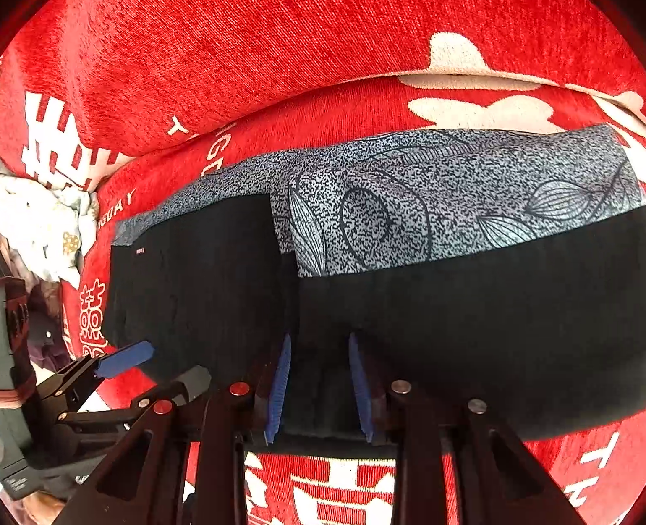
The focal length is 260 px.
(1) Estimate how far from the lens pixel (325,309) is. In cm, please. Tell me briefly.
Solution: About 11.6 centimetres.
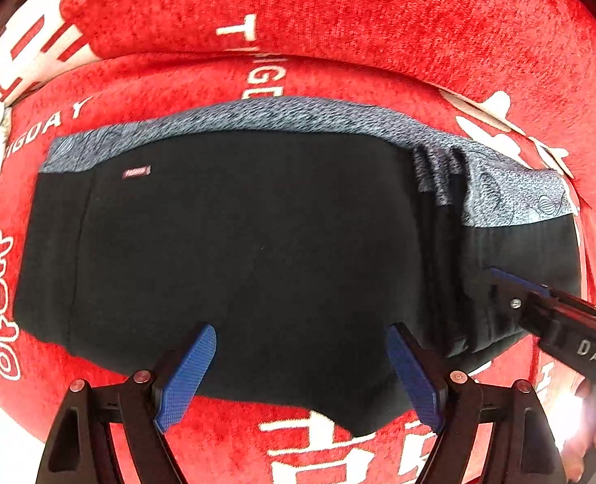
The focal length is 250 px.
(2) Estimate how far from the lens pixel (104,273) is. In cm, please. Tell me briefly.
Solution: About 15.4 centimetres.
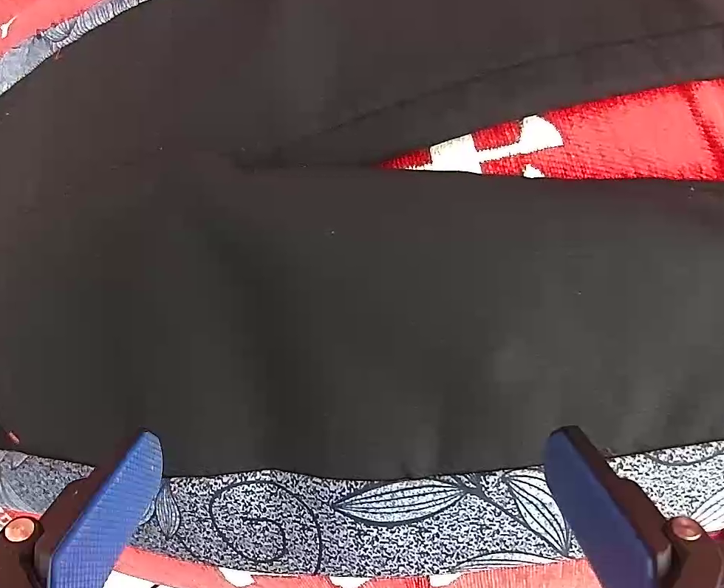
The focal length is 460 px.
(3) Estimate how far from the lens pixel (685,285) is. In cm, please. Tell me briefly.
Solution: About 14.8 centimetres.
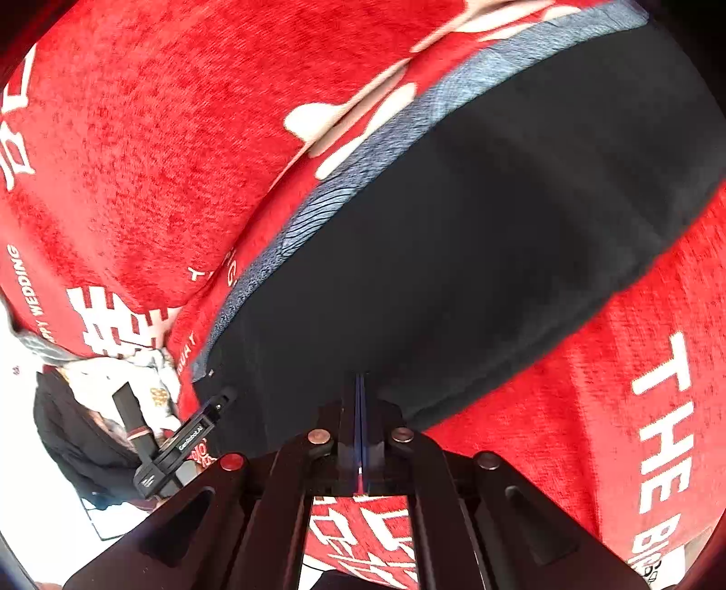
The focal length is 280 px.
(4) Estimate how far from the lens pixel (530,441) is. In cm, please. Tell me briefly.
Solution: About 12.4 centimetres.
